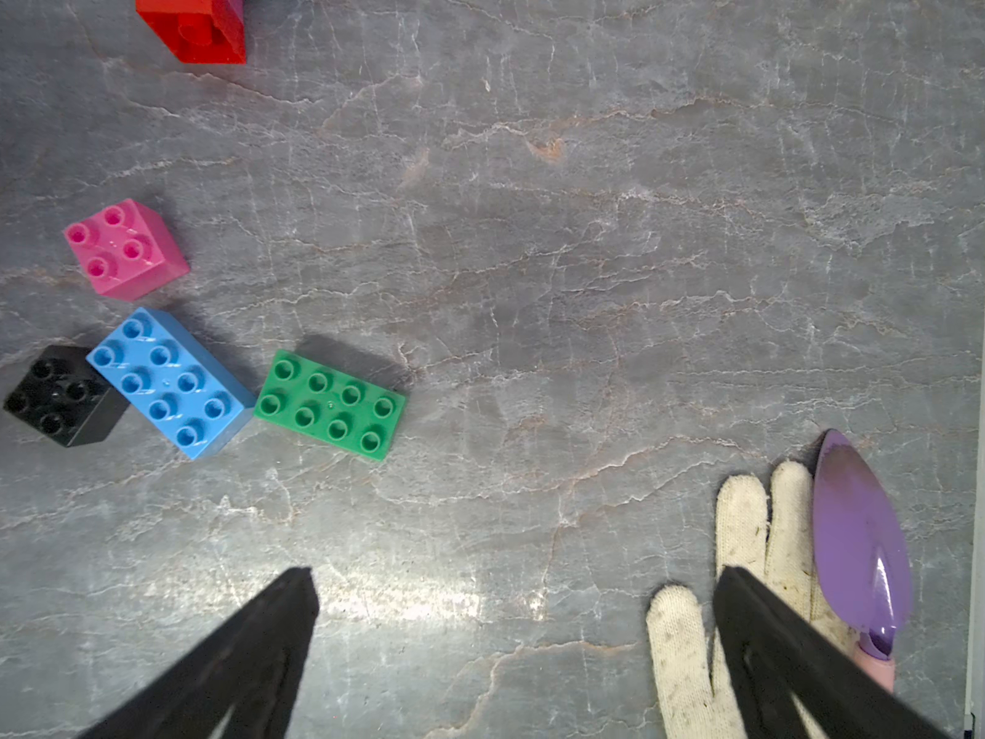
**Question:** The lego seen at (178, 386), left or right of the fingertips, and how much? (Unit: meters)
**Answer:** left 0.154 m

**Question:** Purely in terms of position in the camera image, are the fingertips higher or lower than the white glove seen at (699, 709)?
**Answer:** higher

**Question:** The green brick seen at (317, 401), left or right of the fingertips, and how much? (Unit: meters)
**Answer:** left 0.095 m

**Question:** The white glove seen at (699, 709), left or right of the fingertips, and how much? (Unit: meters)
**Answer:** right 0.104 m

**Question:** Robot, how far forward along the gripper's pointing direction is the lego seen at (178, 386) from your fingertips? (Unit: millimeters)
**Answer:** 100 mm

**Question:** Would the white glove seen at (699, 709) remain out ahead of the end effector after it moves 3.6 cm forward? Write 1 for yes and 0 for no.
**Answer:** 1

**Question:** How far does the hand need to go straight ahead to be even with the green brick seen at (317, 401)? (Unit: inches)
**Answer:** 4.2 in

